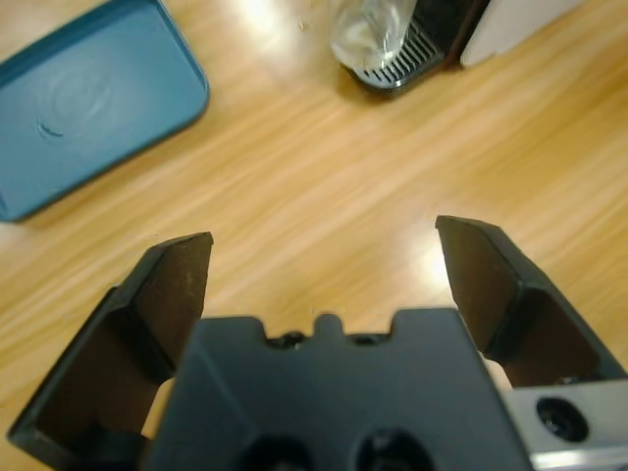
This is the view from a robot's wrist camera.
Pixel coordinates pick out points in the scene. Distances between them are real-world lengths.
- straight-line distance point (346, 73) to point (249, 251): 19.4cm
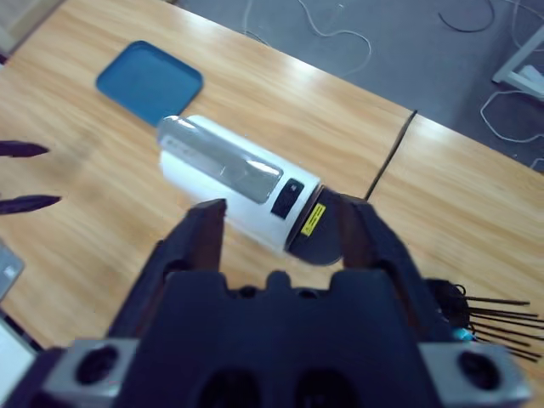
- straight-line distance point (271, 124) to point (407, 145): 29.5cm
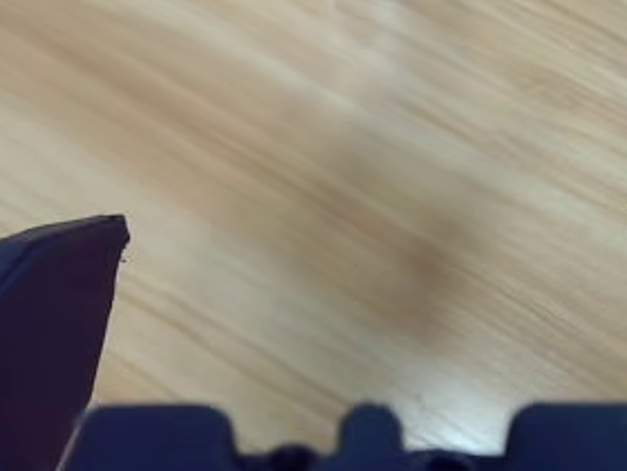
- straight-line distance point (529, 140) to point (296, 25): 13.1cm
